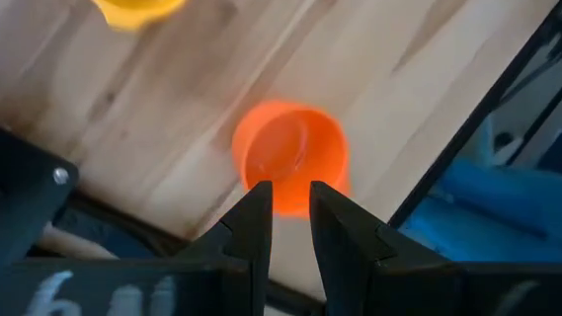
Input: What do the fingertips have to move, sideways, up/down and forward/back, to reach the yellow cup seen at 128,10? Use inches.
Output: left: 3.5, up: 2.5, forward: 3.8
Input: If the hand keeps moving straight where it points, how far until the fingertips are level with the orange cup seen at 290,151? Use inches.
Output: 6.7
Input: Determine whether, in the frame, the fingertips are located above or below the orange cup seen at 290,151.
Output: below
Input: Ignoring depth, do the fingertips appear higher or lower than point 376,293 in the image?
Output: higher
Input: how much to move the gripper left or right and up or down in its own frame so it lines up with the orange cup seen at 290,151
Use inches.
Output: right: 0.5, down: 2.1
